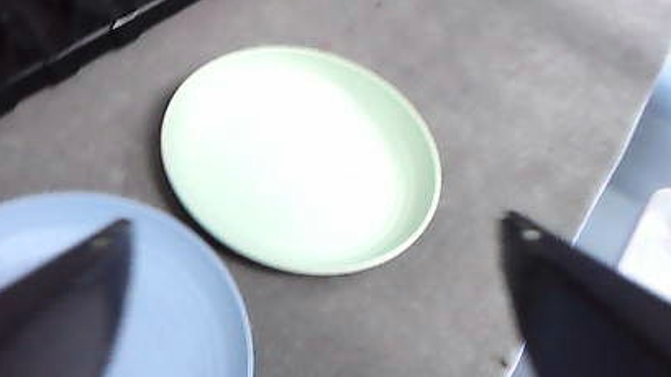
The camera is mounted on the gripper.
the blue plate at (166, 351) side relative to gripper (left/right) = left
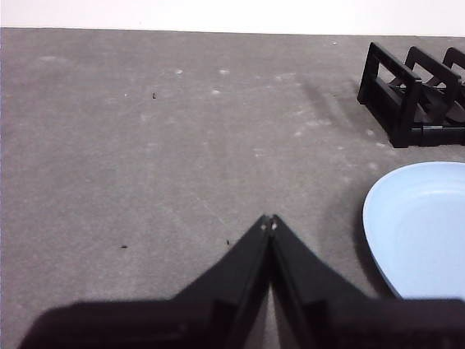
the blue plate at (452, 238) side relative to gripper (left/right) = right
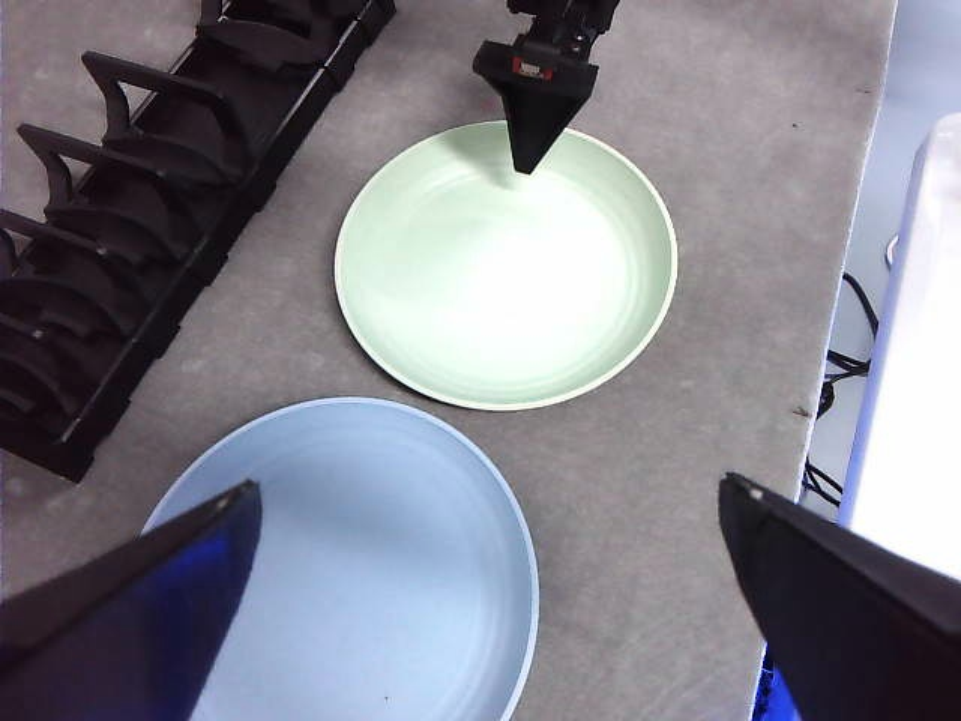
the black plate rack at (134, 227) side relative to gripper (left/right) = left
